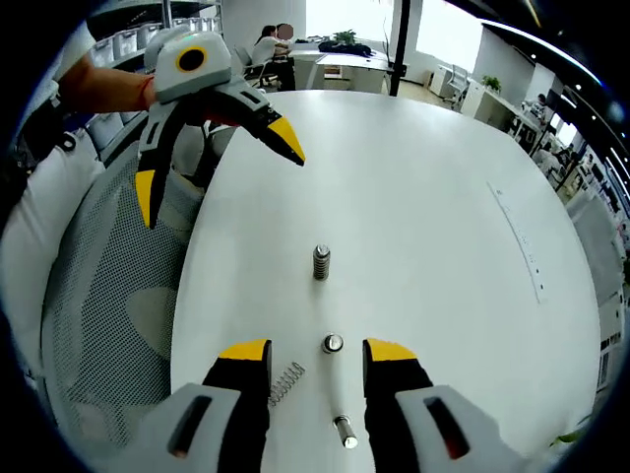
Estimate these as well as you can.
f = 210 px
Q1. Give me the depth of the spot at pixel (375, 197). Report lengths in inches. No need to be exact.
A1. ~12 in

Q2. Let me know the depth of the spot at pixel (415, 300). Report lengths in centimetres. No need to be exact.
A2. ~22 cm

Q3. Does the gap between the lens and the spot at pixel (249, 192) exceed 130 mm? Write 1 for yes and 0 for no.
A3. 1

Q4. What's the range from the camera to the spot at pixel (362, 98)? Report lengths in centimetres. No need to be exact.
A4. ~54 cm

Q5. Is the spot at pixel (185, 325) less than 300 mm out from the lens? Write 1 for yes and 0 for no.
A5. 1

